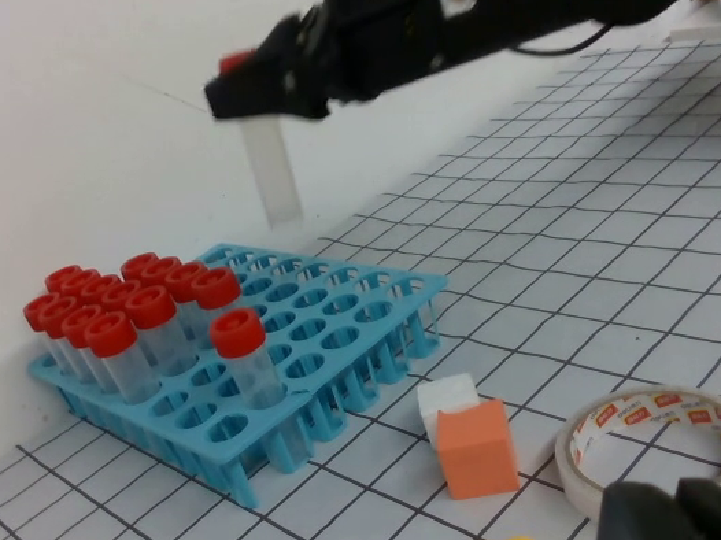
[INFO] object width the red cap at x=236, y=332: 28 millimeters.
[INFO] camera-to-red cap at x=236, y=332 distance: 449 millimeters.
